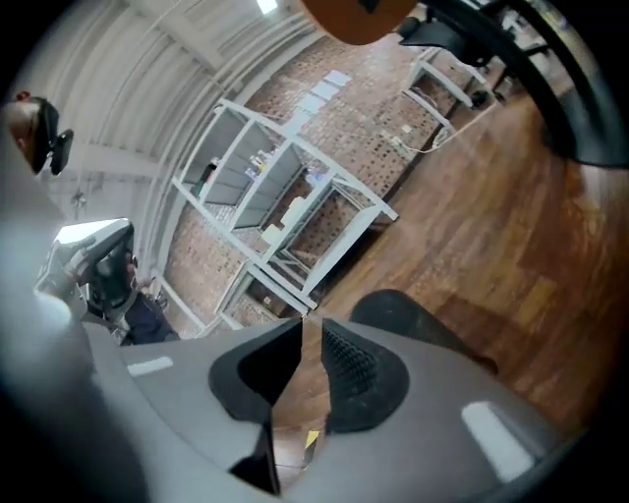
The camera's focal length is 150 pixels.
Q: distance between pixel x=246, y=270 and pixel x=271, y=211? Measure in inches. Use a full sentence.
A straight line from pixel x=246, y=270 to pixel x=271, y=211 would be 29.3 in long.
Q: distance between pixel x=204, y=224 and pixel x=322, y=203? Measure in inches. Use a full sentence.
A straight line from pixel x=204, y=224 to pixel x=322, y=203 would be 63.5 in long.
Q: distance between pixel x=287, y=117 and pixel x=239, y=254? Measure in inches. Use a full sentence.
A straight line from pixel x=287, y=117 to pixel x=239, y=254 would be 70.4 in long.
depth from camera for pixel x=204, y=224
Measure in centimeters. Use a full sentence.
The depth of pixel x=204, y=224 is 175.4 cm.
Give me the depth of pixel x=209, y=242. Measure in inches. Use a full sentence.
Seen from the camera, pixel x=209, y=242 lies at a depth of 70.6 in.
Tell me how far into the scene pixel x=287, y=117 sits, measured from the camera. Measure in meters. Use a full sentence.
The camera sees pixel x=287, y=117 at a depth of 1.390 m.
